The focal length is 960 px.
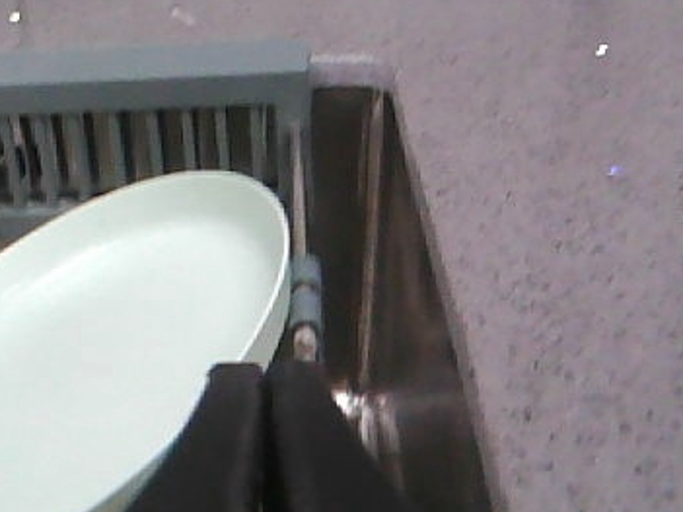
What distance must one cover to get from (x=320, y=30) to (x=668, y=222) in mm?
221

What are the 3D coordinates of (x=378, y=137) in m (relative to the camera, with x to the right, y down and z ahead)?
(0.018, -0.058, 0.478)

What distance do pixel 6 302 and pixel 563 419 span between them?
237 millimetres

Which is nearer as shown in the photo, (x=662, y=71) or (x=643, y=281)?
(x=643, y=281)

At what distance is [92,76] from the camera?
0.443 meters

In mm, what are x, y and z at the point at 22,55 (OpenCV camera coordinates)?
(-156, -98, 460)

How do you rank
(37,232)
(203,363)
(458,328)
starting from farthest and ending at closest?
1. (37,232)
2. (203,363)
3. (458,328)

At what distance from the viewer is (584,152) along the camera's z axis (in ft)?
1.208

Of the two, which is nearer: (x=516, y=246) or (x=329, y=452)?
(x=329, y=452)

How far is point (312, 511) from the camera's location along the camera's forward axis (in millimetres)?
85

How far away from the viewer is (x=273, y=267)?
0.321 m

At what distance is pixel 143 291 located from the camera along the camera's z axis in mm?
365

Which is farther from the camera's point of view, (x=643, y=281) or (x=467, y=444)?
(x=643, y=281)

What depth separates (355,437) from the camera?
0.325 ft

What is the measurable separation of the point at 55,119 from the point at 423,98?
178mm

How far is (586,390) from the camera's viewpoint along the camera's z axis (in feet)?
0.857

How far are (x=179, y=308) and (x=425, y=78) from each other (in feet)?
0.526

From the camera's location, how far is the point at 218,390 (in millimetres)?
107

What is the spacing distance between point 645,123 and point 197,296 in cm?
18.8

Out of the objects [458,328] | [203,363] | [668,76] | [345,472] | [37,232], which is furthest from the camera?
[668,76]

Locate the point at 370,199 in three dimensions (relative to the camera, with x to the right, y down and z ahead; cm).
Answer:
(1.4, -2.7, 47.7)

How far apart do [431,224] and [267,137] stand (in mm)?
153

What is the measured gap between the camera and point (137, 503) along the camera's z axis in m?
0.085
